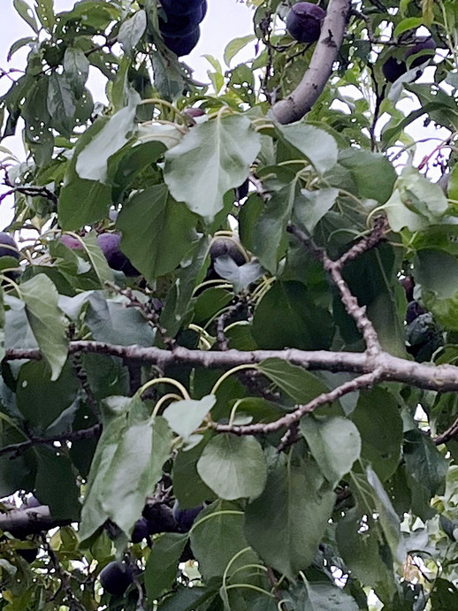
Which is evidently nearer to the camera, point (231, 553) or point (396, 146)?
point (231, 553)

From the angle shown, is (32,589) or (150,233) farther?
(32,589)

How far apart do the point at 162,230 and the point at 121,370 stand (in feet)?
0.62

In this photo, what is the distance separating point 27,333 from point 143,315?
13 cm

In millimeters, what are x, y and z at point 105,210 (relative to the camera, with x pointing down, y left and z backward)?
(-96, 125, -1214)

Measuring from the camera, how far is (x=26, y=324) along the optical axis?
1181 mm

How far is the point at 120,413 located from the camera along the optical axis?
1010 millimetres

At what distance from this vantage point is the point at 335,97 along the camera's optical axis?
8.32ft

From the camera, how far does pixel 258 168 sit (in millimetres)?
1179

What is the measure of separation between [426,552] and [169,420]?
1829mm

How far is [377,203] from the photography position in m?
1.21

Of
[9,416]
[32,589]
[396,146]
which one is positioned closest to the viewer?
[9,416]

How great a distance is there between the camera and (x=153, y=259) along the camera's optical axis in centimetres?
116

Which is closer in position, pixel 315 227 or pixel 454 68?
pixel 315 227

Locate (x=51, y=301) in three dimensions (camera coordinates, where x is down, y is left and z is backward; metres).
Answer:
(0.00, 0.16, -1.07)

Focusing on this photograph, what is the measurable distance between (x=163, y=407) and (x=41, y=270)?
0.21 m

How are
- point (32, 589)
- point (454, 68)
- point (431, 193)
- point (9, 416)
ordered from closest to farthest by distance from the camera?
point (431, 193), point (9, 416), point (454, 68), point (32, 589)

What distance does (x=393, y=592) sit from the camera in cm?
132

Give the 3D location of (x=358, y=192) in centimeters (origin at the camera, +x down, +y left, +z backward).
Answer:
(-11, -13, -119)

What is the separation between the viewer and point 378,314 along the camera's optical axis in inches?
46.9

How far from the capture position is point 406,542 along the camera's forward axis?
2.67m

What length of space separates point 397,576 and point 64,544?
849mm

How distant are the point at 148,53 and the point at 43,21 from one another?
0.17 m
